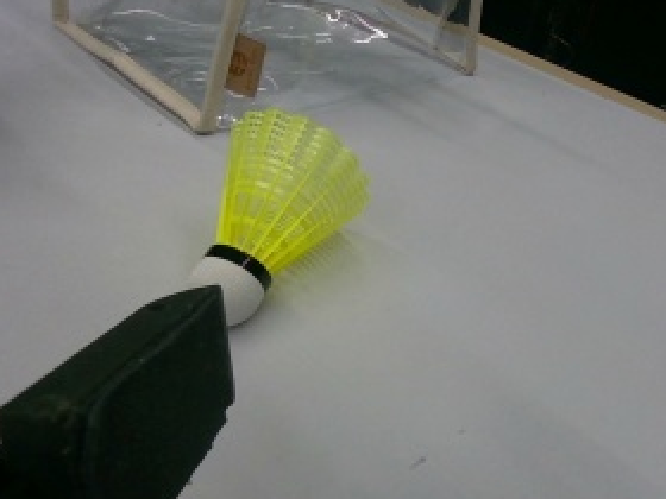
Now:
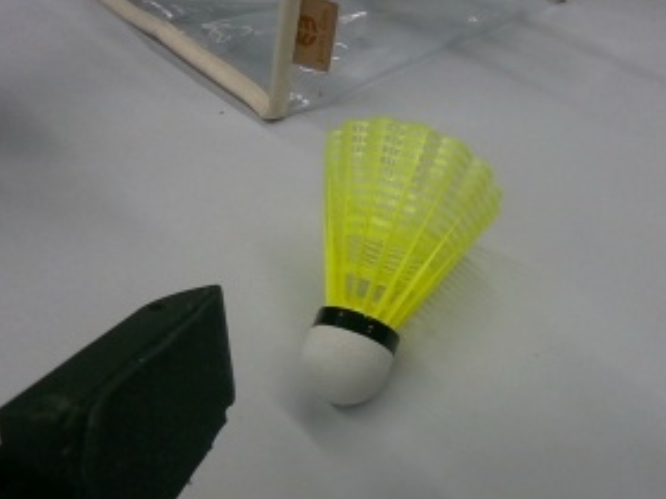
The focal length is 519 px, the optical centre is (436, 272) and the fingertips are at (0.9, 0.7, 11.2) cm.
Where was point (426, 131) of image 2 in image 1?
[306, 121]
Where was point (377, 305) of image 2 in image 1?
[253, 245]
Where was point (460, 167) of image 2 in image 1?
[331, 151]
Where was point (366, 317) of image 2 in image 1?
[243, 252]
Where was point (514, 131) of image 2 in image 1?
[407, 158]
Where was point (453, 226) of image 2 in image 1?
[322, 195]
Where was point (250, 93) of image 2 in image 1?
[186, 110]
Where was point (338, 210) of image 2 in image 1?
[233, 176]
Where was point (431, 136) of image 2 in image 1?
[309, 125]
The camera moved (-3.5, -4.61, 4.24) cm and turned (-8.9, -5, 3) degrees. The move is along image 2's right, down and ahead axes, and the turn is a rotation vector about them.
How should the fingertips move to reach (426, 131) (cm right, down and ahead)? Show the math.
Same point in image 1: (306, 121)
Lens distortion: small
Without the rotation = (306, 121) rotated by (8.9, 5, -3) degrees = (337, 39)
Shift in y = 39 - 131 = -92 px
Pixels from centre = 39 - 272 = -233 px
Depth = (focal length * move down - pixels from centre * move ahead) / shift = (519 * (-4.61) - (-233) * 4.24) / (-92) = (-2392.59 - (-987.92)) / (-92) = -1404.67 / (-92) = 15.3 cm
Right of the camera = (x - centre x) * depth / focal length = (426 - 436) * 15.3 / 519 = -0.3 cm
Down from the camera = (y - centre y) * depth / focal length = (131 - 272) * 15.3 / 519 = -4.2 cm
From the fingertips = (right, down, depth) - fingertips = (-0.3, -4.2, 15.3) - (0.9, 0.7, 11.2) = (-1.2, -4.9, 4.1) cm
Between the fingers? no
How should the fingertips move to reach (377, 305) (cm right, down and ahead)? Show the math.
Same point in image 1: (253, 245)
Lens distortion: small
Without the rotation = (253, 245) rotated by (8.9, 5, -3) degrees = (296, 173)
Shift in y = 173 - 305 = -132 px
Pixels from centre = 173 - 272 = -99 px
Depth = (focal length * move down - pixels from centre * move ahead) / shift = (519 * (-4.61) - (-99) * 4.24) / (-132) = (-2392.59 - (-419.76)) / (-132) = -1972.83 / (-132) = 14.9 cm
Right of the camera = (x - centre x) * depth / focal length = (377 - 436) * 14.9 / 519 = -1.7 cm
Down from the camera = (y - centre y) * depth / focal length = (305 - 272) * 14.9 / 519 = 0.9 cm
From the fingertips = (right, down, depth) - fingertips = (-1.7, 0.9, 14.9) - (0.9, 0.7, 11.2) = (-2.6, 0.2, 3.7) cm
Between the fingers? no
